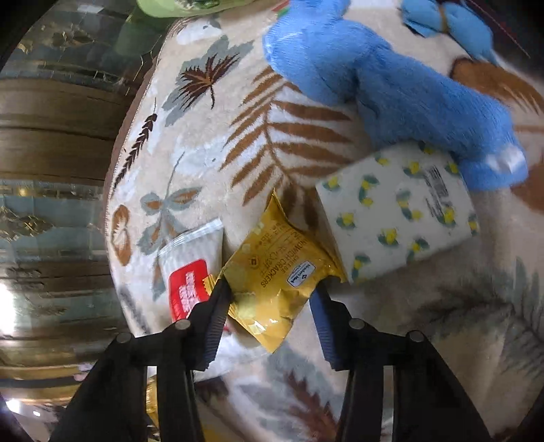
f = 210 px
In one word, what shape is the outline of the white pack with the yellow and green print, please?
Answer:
Rectangular
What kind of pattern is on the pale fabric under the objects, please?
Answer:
Brown and grey leaves
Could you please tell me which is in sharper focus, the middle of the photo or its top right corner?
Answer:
The middle of the photo is in sharper focus than the top right corner.
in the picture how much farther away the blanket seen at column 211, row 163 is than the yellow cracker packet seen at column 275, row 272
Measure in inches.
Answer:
3
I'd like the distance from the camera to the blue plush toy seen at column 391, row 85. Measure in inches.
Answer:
3
